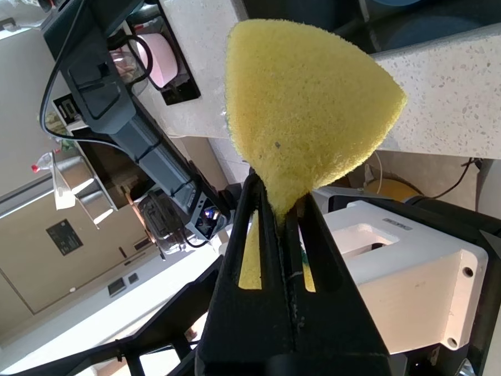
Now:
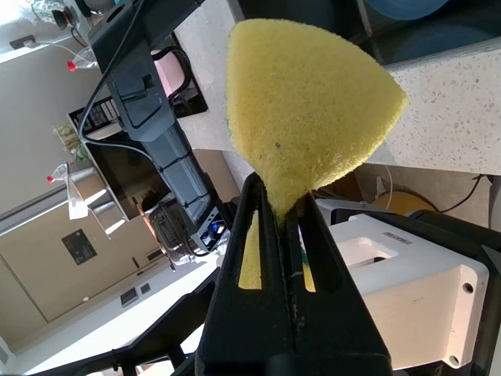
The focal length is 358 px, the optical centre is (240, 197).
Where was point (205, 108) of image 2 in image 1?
[198, 94]
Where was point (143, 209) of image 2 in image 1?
[131, 198]
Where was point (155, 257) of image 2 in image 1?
[143, 247]
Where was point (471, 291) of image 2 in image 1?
[470, 274]
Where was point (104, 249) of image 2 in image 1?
[90, 239]
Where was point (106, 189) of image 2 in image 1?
[93, 178]
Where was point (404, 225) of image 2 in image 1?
[403, 211]
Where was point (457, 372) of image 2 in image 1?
[455, 353]
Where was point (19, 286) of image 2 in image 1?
[3, 277]
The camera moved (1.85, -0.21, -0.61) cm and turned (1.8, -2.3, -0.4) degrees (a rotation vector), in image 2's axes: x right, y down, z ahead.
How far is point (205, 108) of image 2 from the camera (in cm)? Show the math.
Same point in image 1: (198, 94)
Lens distortion: small
Without the rotation = (198, 94) rotated by (-1.8, 2.3, 0.4) degrees = (213, 106)
Parallax in x = 213 - 205 = 8 px, too small to triangulate
Estimated depth ≈ 86.7 cm
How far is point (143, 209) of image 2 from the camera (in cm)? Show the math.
Same point in image 1: (131, 198)
Lens distortion: small
Without the rotation = (131, 198) rotated by (-1.8, 2.3, 0.4) degrees = (146, 208)
Parallax in x = 146 - 143 = 3 px, too small to triangulate
Estimated depth ≈ 166.7 cm
